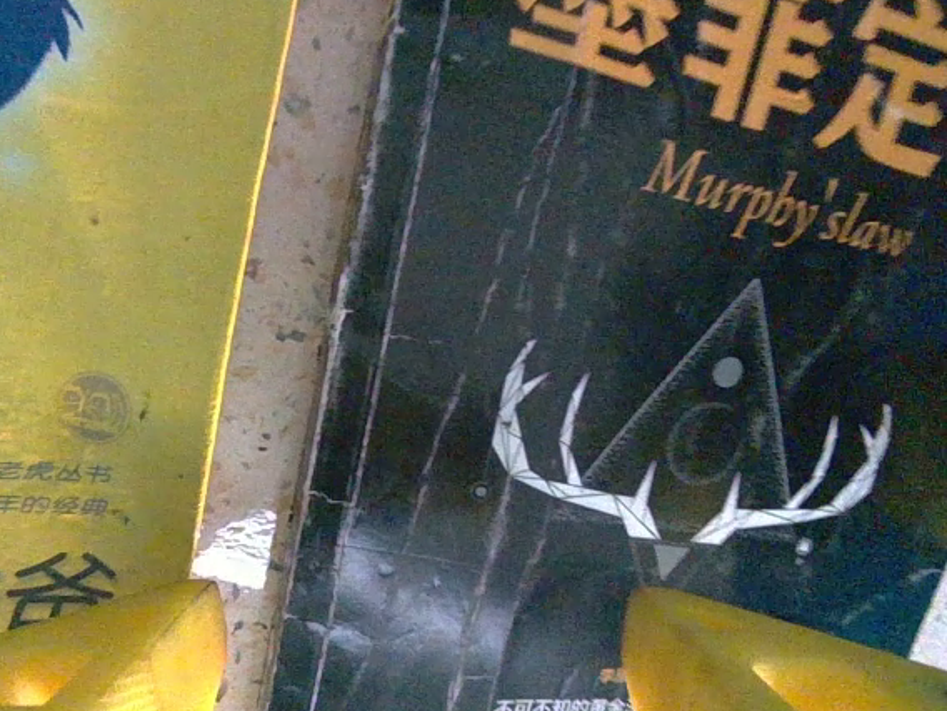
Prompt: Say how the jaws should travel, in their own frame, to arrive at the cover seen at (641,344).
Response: Right by 0.038 m, then up by 0.027 m, then forward by 0.038 m.

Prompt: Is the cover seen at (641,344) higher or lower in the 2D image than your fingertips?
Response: Higher.

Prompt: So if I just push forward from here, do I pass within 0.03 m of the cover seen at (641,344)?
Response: No.

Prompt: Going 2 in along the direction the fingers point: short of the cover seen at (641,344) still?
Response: No.

